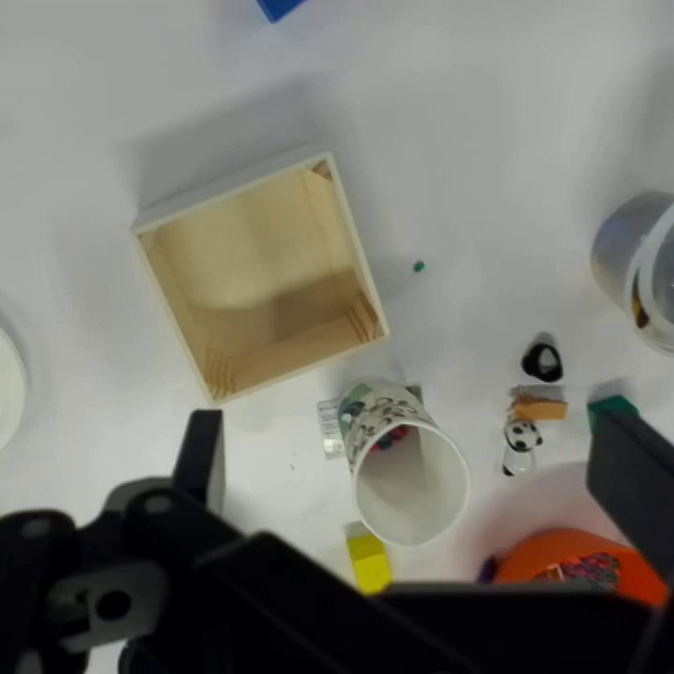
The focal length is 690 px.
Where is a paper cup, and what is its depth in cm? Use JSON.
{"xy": [414, 477], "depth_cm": 50.9}
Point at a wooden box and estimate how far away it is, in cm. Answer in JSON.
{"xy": [258, 271], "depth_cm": 49.5}
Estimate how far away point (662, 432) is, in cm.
58.8
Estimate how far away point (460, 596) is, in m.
0.096
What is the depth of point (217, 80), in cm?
44.5
